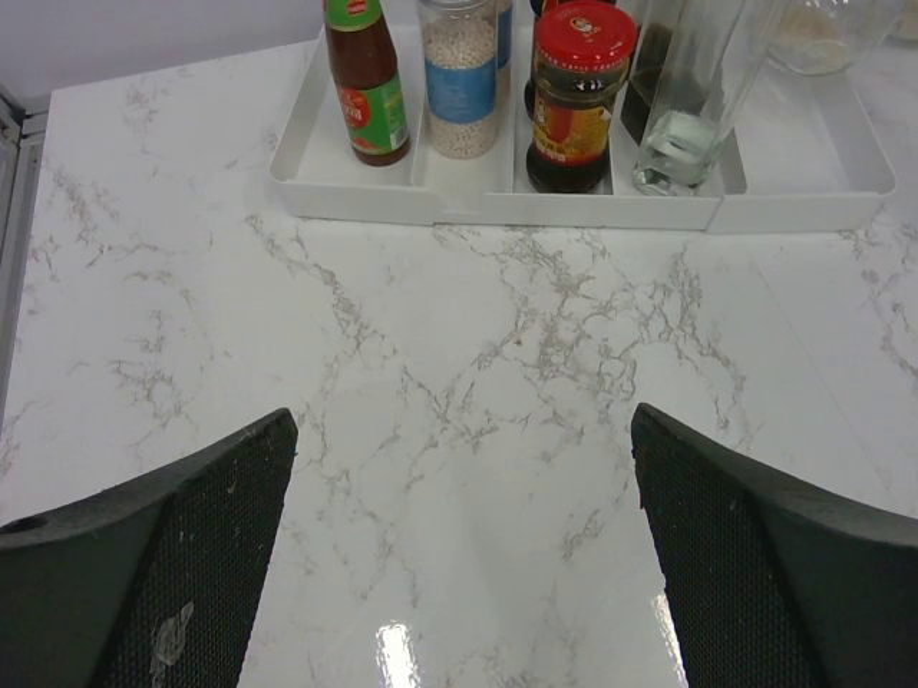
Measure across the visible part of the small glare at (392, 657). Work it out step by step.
Real size ≈ 2.1 cm
Edges: (378, 661), (413, 653)
Size in pixels = √((413 − 378)² + (661 − 653)²) = 36 px
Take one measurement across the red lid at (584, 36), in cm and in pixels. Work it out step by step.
Real size ≈ 6.4 cm
Edges: (537, 36), (636, 36)
Size in pixels = 636 − 537 = 99 px
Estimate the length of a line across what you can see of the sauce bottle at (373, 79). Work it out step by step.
Real size ≈ 4.9 cm
Edges: (336, 85), (398, 76)
Size in pixels = √((398 − 336)² + (85 − 76)²) = 63 px
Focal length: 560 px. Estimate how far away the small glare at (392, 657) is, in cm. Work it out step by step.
Distance = focal length × real size / size in pixels = 560 × 2.1 / 36 = 32.7 cm
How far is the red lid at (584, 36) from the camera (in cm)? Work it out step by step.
Distance = focal length × real size / size in pixels = 560 × 6.4 / 99 = 36.2 cm
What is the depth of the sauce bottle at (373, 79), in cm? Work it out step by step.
Distance = focal length × real size / size in pixels = 560 × 4.9 / 63 = 43.6 cm
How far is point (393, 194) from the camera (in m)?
0.442
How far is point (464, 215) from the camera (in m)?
0.462
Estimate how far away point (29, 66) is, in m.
0.565
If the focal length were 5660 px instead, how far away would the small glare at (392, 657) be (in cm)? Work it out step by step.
Distance = focal length × real size / size in pixels = 5660 × 2.1 / 36 = 330.2 cm
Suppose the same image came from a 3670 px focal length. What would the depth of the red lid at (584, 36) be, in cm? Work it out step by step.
Distance = focal length × real size / size in pixels = 3670 × 6.4 / 99 = 237.3 cm
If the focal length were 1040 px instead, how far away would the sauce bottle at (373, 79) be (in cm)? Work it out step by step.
Distance = focal length × real size / size in pixels = 1040 × 4.9 / 63 = 80.9 cm
